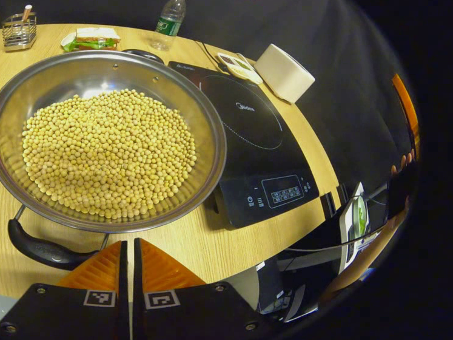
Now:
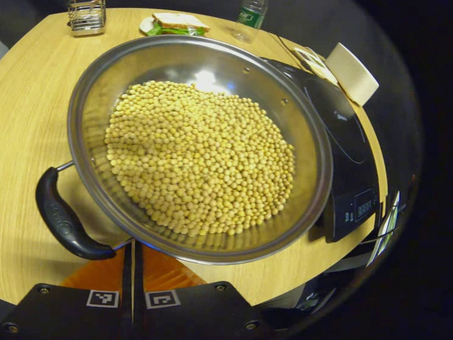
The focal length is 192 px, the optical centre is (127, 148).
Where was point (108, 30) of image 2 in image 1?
[35, 45]
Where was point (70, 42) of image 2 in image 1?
[0, 57]
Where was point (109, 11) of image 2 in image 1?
[41, 27]
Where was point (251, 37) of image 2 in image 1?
[169, 45]
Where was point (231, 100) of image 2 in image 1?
[109, 97]
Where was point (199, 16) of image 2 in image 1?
[120, 28]
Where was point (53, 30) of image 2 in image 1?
out of view
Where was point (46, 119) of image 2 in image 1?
out of view
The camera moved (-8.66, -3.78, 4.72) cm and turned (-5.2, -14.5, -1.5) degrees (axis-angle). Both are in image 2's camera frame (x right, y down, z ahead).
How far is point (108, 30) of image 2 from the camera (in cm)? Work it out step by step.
In image 1: (35, 45)
Lens distortion: too large to triangulate
Depth ≈ 34.2 cm
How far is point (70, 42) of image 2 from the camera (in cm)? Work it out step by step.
In image 1: (0, 57)
Lens distortion: too large to triangulate
Depth ≈ 31.4 cm
